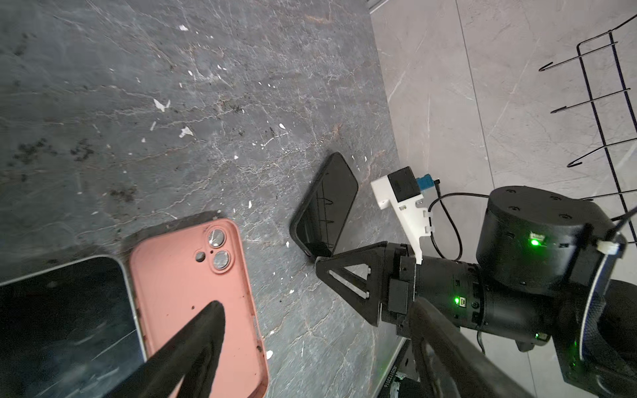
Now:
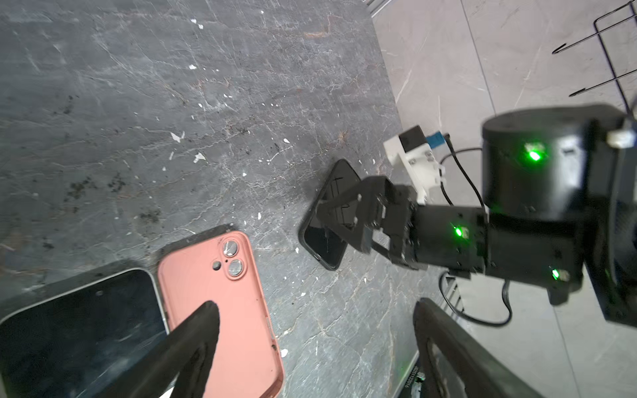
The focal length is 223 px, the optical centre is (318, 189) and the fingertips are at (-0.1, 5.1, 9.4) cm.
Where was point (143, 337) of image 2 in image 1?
[107, 339]
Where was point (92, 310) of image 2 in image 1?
[39, 306]
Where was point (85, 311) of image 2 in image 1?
[30, 307]
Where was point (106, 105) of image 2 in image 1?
[72, 53]
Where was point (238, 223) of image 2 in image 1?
[226, 210]
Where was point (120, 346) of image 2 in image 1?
[76, 351]
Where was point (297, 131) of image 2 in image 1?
[293, 117]
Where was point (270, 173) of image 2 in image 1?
[264, 159]
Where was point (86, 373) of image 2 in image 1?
[29, 385]
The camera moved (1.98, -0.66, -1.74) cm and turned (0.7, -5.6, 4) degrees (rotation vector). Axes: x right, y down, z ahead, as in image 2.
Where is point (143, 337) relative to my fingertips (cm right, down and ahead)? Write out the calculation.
Match in image 1: (107, 339)
Lens distortion: small
Corrected for the turn = (107, 339) rotated by (-0.7, 5.6, -4) degrees = (153, 344)
Shift in x = 153 - 143 = 10 px
Pixels from centre = 153 - 318 = -165 px
Depth = (focal length · move right - pixels from centre · move ahead) / shift = (223 · 1.98 - (-165) · (-1.74)) / 10 = (441.54 - 287.1) / 10 = 154.44 / 10 = 15.4 cm
Right of the camera ≈ -12.1 cm
Down from the camera ≈ 9.6 cm
From the fingertips = (right, down, depth) - fingertips = (-12.1, 9.6, 15.4) - (-0.1, 5.1, 9.4) = (-12.0, 4.5, 6.0) cm
Between the fingers? no
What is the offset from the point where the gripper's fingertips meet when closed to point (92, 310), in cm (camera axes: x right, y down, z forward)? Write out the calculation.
Match in image 1: (39, 306)
Lens distortion: small
Corrected for the turn = (39, 306) rotated by (-0.7, 5.6, -4) degrees = (95, 314)
Shift in y = 314 - 310 = 4 px, too small to triangulate
Estimated depth ≈ 14.1 cm
Right of the camera ≈ -14.3 cm
Down from the camera ≈ 7.2 cm
From the fingertips = (right, down, depth) - fingertips = (-14.3, 7.2, 14.1) - (-0.1, 5.1, 9.4) = (-14.2, 2.1, 4.7) cm
Between the fingers? no
